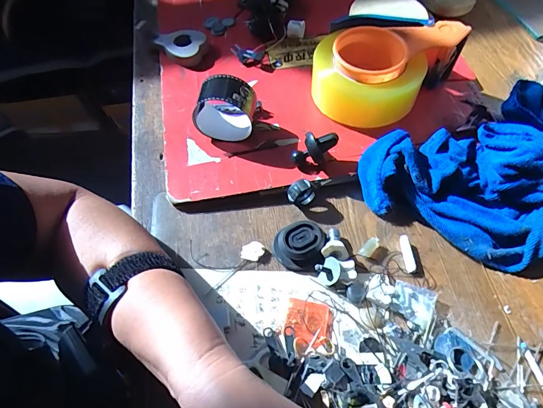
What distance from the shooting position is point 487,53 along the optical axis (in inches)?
18.58

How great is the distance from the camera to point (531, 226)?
0.318m

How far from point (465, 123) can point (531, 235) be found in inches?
5.24

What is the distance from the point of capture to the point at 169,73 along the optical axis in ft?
1.500

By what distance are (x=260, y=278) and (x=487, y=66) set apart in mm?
405

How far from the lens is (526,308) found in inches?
11.97

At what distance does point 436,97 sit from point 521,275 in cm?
21.6

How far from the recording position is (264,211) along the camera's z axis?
1.157 feet

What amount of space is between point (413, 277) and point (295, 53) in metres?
0.314

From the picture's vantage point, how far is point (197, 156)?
1.230ft

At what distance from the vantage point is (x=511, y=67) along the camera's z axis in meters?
0.455

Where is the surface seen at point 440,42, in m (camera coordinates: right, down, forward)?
(0.182, -0.175, 0.376)

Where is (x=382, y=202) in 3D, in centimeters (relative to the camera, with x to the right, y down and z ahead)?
(10.8, -0.1, 33.8)

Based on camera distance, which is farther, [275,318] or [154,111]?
[154,111]

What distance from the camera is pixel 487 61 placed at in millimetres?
461

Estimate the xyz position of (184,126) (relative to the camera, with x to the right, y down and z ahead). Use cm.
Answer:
(-9.7, -8.7, 39.1)

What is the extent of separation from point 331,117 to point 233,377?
29.7cm

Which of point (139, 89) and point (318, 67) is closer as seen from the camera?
point (318, 67)

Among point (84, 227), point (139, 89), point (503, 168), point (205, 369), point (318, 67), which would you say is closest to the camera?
point (205, 369)

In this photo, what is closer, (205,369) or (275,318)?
(205,369)

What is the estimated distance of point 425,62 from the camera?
14.42 inches

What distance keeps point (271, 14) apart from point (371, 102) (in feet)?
0.630

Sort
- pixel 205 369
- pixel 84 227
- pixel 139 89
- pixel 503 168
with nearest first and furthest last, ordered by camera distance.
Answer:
pixel 205 369 → pixel 84 227 → pixel 503 168 → pixel 139 89
